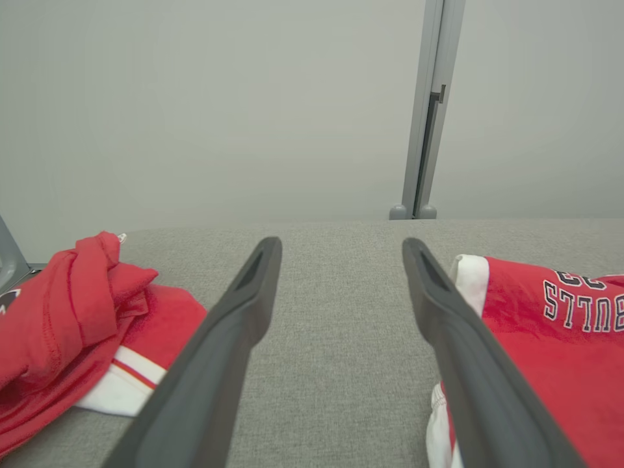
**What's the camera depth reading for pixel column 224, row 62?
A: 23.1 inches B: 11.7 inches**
A

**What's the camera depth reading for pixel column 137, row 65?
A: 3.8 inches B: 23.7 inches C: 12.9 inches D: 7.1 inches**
B

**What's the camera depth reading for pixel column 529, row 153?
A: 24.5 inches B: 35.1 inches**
A

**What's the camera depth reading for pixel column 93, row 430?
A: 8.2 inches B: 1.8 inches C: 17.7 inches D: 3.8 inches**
A

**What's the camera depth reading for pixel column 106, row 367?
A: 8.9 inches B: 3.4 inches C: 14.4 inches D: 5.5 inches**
A

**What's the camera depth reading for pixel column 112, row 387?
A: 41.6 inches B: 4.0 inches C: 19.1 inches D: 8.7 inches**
D

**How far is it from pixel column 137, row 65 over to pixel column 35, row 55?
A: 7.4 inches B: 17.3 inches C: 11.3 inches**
A

